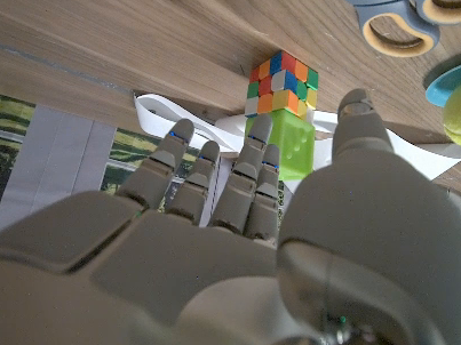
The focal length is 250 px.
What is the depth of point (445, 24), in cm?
18.5
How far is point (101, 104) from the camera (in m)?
0.474
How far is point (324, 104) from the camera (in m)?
0.355
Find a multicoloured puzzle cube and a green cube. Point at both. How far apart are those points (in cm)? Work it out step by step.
Multicoloured puzzle cube: pixel (283, 80), depth: about 24.6 cm
Green cube: pixel (293, 131), depth: about 25.1 cm
Gap in the image plane: about 4.7 cm
Depth gap = 25.1 - 24.6 = 0.5 cm
Total distance = sqrt(gap in the image plane^2 + depth gap^2) = sqrt(4.7^2 + 0.5^2) = 4.7 cm
